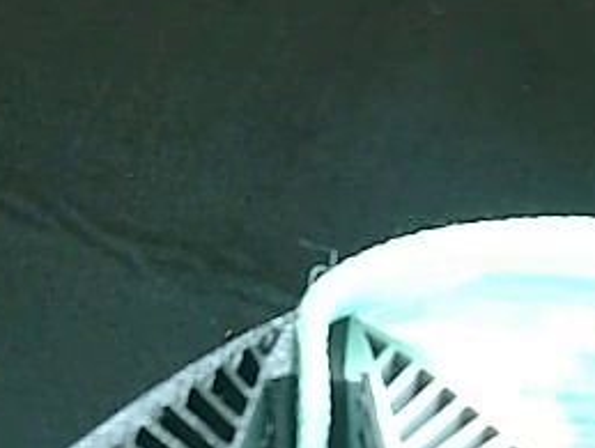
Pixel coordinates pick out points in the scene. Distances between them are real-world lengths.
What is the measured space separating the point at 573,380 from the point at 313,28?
0.189 m

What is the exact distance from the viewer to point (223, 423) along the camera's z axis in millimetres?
116

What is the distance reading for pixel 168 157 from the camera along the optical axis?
12.35 inches

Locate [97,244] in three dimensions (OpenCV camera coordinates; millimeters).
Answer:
(-57, 6, 308)

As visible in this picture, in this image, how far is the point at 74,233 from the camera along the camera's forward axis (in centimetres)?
31.0

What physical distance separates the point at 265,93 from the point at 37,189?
7.2cm

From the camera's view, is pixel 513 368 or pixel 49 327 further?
pixel 49 327

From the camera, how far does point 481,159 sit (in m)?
0.302

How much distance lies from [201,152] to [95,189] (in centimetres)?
3.2

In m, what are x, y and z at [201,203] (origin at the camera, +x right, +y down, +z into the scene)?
(-0.028, -0.006, 0.309)

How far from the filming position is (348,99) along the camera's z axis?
1.025ft

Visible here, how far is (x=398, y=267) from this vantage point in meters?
0.145

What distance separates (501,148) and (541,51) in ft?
0.111

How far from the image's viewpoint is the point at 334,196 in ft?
0.998

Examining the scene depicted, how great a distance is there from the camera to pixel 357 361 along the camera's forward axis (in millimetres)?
129

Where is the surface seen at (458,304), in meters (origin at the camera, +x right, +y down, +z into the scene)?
(0.023, 0.012, 0.150)

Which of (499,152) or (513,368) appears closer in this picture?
(513,368)

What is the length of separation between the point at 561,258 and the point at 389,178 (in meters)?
0.157

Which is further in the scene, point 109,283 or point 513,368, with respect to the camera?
point 109,283

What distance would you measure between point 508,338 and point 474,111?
0.162m

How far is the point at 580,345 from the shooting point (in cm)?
15.5
